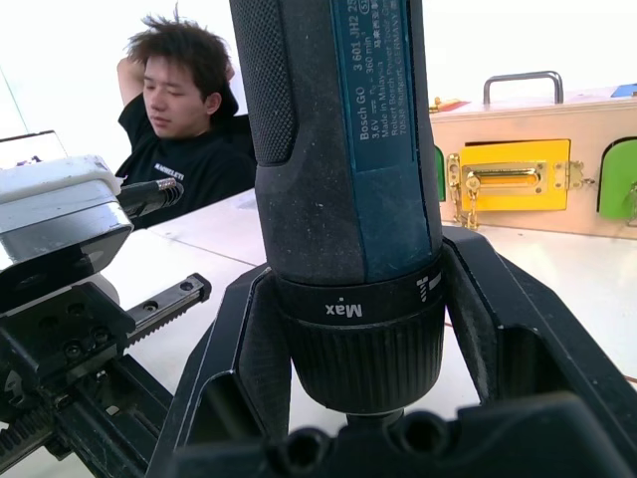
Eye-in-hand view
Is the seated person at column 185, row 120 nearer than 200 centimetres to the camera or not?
Yes
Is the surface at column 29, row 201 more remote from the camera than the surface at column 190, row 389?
Yes
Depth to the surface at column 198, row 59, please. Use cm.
About 86.7 centimetres.
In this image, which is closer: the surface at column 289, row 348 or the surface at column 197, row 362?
The surface at column 197, row 362, I think.
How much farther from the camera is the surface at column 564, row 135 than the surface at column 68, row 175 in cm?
Around 25.6 centimetres deeper.
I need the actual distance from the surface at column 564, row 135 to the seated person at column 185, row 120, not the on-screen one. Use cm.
roughly 78.3 centimetres
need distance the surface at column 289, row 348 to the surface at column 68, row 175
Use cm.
Looks like 7.6 centimetres.
